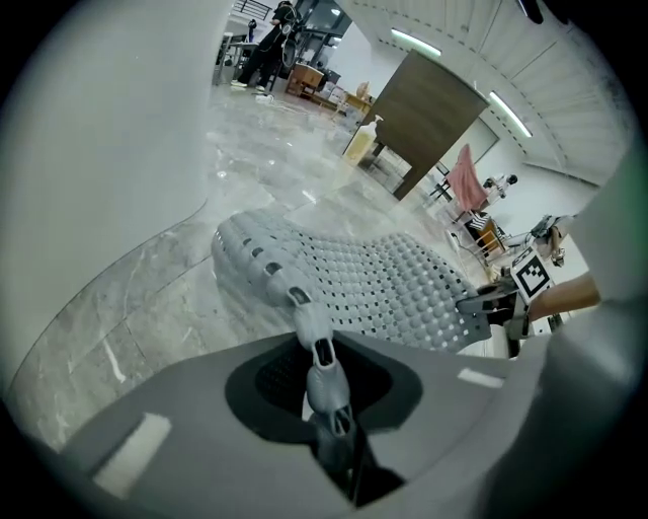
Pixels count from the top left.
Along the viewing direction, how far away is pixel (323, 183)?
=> approximately 53.9 centimetres
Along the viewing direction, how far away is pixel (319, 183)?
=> approximately 52.6 centimetres
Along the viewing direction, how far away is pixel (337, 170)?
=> approximately 67.1 centimetres
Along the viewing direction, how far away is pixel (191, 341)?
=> approximately 16.7 centimetres
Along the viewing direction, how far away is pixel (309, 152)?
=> approximately 66.1 centimetres
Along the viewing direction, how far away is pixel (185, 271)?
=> approximately 21.0 centimetres
